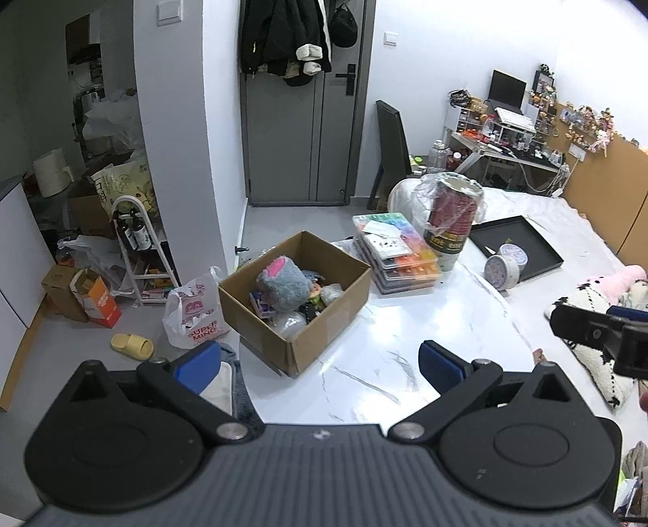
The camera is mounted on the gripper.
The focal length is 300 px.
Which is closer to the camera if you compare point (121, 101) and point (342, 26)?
point (121, 101)

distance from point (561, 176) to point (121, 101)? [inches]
105.4

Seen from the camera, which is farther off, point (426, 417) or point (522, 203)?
point (522, 203)

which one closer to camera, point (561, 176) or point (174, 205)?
point (174, 205)

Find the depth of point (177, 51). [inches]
27.1

